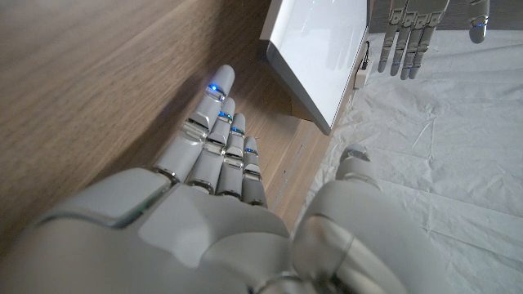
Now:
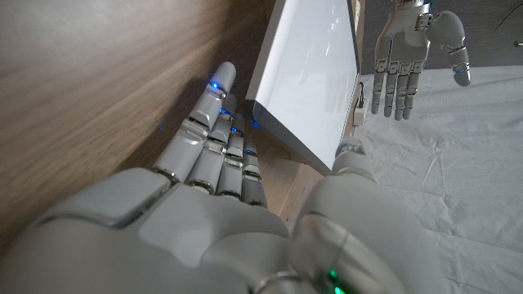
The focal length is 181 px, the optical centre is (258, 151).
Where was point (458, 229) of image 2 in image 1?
[435, 187]
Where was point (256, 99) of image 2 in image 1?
[270, 39]
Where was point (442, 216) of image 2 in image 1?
[424, 176]
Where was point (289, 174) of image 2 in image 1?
[289, 129]
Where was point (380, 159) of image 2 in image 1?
[375, 123]
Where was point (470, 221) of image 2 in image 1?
[447, 181]
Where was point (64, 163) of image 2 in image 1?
[96, 90]
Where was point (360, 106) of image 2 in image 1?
[364, 68]
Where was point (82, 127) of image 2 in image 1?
[108, 56]
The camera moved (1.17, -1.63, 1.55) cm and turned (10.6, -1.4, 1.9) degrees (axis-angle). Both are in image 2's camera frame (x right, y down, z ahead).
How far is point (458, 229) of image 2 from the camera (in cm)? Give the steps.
In image 1: (435, 187)
Lens distortion: small, but non-square pixels can throw off triangulation
Estimated depth ≈ 51.8 cm
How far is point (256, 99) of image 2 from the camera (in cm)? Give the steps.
In image 1: (270, 39)
Lens distortion: small, but non-square pixels can throw off triangulation
Estimated depth ≈ 12.3 cm
